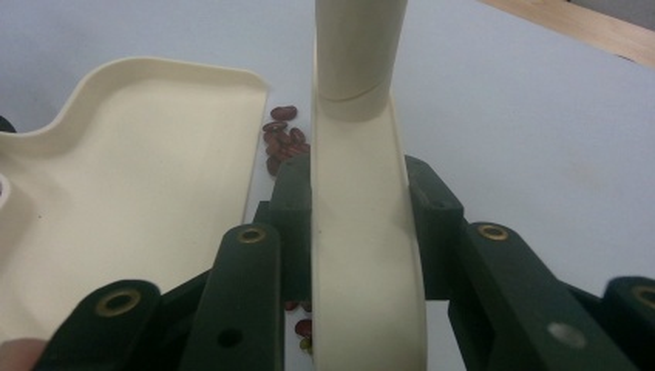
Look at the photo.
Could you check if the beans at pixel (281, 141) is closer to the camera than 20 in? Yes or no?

Yes.

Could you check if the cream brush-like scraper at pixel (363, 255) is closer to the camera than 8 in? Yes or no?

Yes.

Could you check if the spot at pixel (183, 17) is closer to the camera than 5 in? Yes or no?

No.

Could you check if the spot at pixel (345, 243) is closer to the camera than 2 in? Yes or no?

No.

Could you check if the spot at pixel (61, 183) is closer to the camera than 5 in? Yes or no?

No.

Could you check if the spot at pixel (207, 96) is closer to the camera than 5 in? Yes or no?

No.

